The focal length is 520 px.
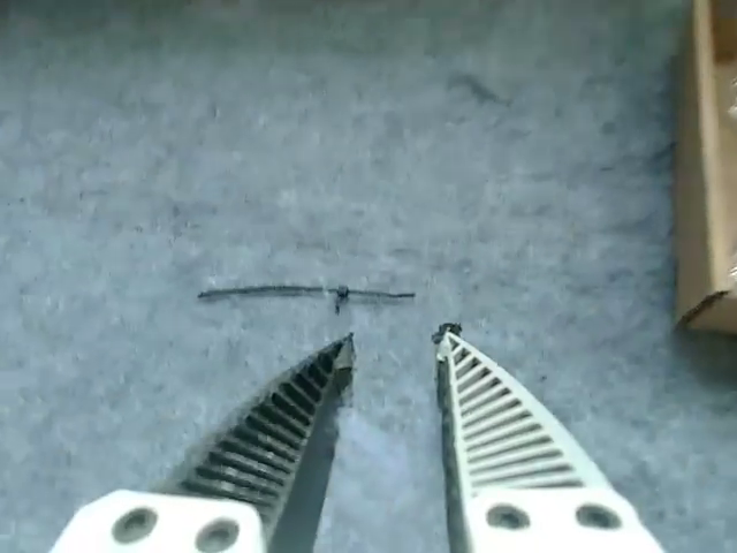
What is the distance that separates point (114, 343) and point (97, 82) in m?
0.192

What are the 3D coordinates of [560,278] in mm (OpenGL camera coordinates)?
(86, -1, -233)

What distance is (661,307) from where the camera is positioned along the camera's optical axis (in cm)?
21.9

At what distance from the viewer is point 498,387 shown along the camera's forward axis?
0.110 m

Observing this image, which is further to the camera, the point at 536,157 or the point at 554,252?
the point at 536,157

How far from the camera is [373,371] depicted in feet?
0.765

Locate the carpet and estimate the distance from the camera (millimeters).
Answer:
[232, 138], 307 millimeters

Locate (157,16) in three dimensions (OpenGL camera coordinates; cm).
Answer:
(-14.7, 18.1, -36.6)

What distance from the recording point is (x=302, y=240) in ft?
0.882

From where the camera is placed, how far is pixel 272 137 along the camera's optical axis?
30.1 centimetres

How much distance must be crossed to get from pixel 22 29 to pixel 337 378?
1.402 ft

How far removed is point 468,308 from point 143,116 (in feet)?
0.783

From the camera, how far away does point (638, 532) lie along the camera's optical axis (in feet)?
0.237

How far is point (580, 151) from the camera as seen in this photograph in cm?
25.6

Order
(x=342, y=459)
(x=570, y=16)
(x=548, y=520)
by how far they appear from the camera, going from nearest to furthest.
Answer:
1. (x=548, y=520)
2. (x=342, y=459)
3. (x=570, y=16)

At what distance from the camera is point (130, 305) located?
275mm

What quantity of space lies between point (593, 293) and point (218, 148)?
0.218 meters

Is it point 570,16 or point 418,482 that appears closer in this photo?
point 418,482
